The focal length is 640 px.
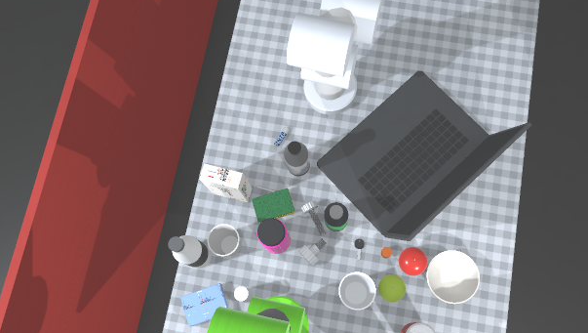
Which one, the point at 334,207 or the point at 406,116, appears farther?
the point at 406,116

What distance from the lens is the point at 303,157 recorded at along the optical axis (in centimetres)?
144.1

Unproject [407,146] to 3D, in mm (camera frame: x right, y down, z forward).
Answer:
(273, -47, 1545)

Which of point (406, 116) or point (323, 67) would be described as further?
point (406, 116)

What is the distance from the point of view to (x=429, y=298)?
4.832 feet

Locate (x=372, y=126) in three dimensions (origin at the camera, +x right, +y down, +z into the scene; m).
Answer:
(0.191, -0.098, 1.564)

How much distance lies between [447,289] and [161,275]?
1130 millimetres

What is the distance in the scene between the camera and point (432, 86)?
157.8 cm

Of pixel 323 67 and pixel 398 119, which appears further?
pixel 398 119

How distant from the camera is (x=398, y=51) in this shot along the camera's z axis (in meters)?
1.62

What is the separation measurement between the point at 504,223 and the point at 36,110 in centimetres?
176.4

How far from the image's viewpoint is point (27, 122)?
95.24 inches

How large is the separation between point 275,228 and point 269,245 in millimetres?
37

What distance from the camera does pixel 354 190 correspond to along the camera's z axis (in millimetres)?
1529

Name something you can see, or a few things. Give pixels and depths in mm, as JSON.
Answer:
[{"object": "cup", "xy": [223, 240], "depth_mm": 1530}, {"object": "bottle", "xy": [335, 217], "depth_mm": 1411}]

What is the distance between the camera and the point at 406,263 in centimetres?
144.0

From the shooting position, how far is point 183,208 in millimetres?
2304

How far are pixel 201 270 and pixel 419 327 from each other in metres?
0.52
